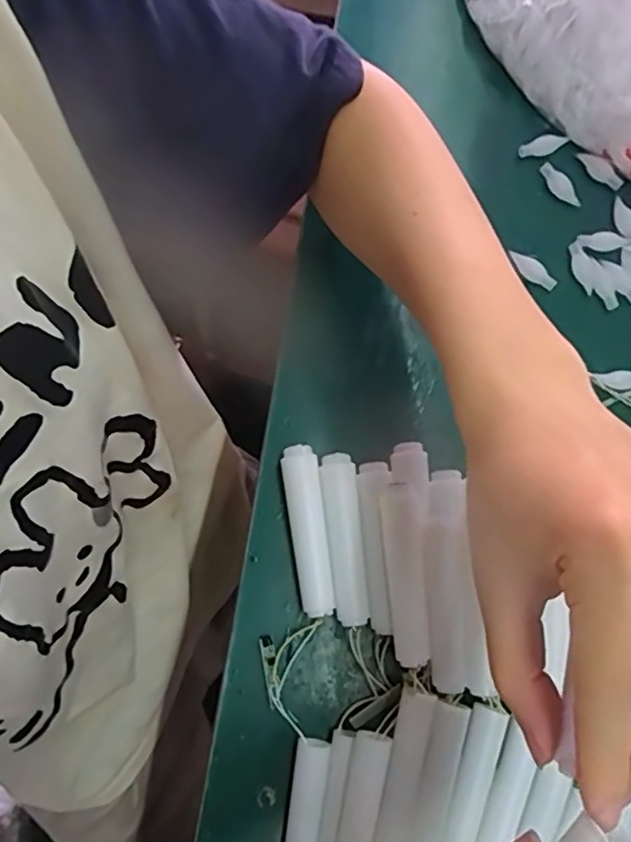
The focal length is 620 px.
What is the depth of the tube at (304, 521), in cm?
32.8
